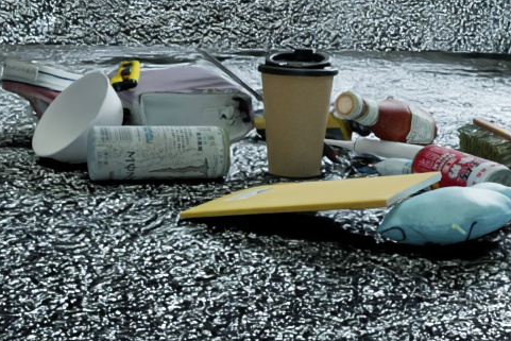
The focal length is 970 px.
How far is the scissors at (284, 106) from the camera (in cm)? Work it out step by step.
Edges: (204, 58), (328, 58)
Actual size across the line of sight ≈ 15.5 cm
Apparent size = 328 − 204 = 124 px
Depth = focal length × actual size ÷ apparent size = 970 × 15.5 ÷ 124 = 121.2 cm
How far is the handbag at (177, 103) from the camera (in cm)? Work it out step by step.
Edges: (118, 93), (253, 118)
Actual size across the line of sight ≈ 17.5 cm
Apparent size = √((253 − 118)² + (118 − 93)²) = 137 px
Depth = focal length × actual size ÷ apparent size = 970 × 17.5 ÷ 137 = 123.9 cm
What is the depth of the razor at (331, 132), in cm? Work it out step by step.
Edges: (254, 125), (370, 131)
Actual size across the line of sight ≈ 16.2 cm
Apparent size = √((370 − 254)² + (131 − 125)²) = 116 px
Depth = focal length × actual size ÷ apparent size = 970 × 16.2 ÷ 116 = 135.5 cm
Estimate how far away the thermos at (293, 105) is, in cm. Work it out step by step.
Edges: (295, 49), (307, 177)
Actual size across the line of sight ≈ 14.9 cm
Apparent size = √((307 − 295)² + (177 − 49)²) = 129 px
Depth = focal length × actual size ÷ apparent size = 970 × 14.9 ÷ 129 = 112.0 cm
